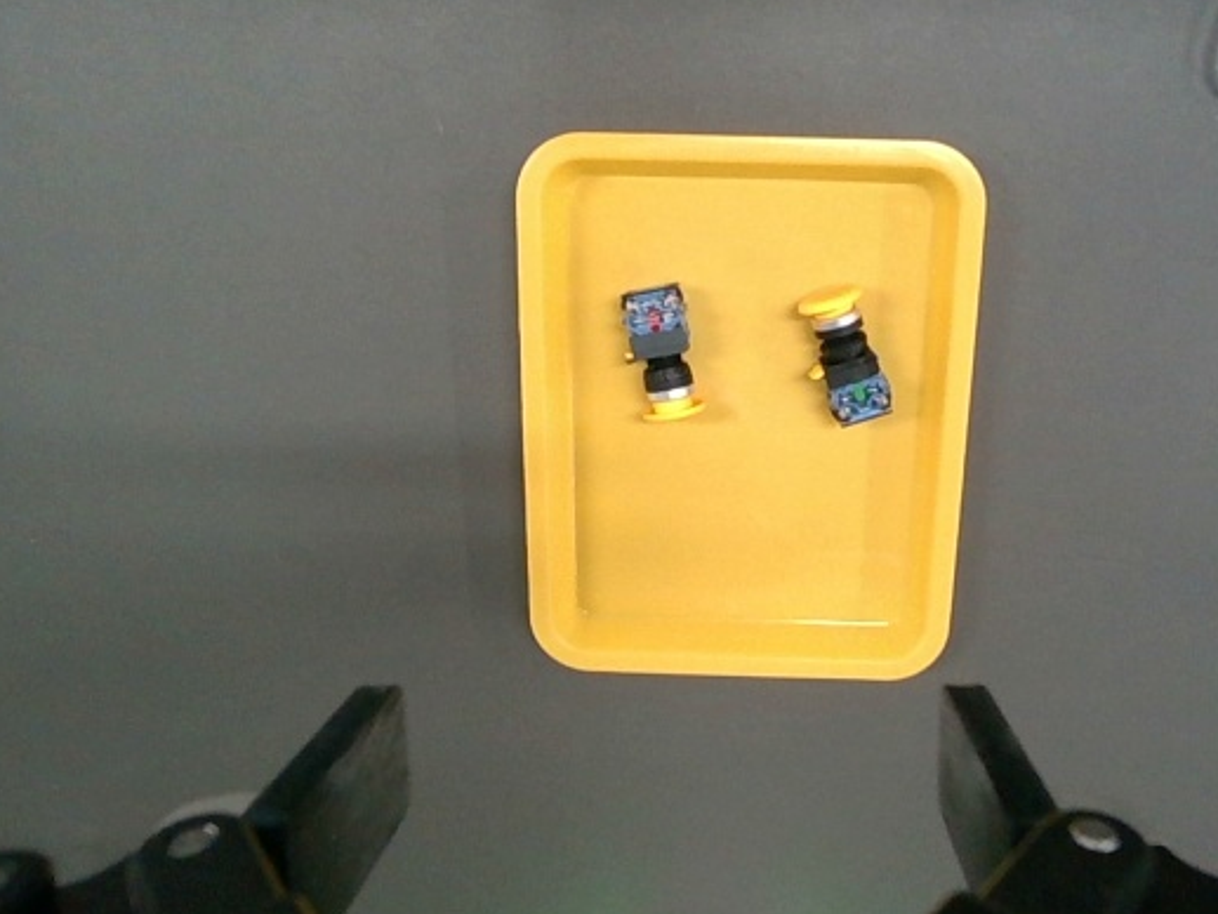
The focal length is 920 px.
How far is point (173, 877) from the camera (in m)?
0.10
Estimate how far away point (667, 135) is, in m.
0.51
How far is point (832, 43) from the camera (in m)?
0.52
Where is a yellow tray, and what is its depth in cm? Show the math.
Location: (752, 535)
Opposite edges: (740, 674), (753, 137)
Size in pixels = √((753 − 740)² + (674 − 137)²) = 537 px
Real size ≈ 33.1 cm
Depth = focal length × real size ÷ size in pixels = 920 × 33.1 ÷ 537 = 56.7 cm
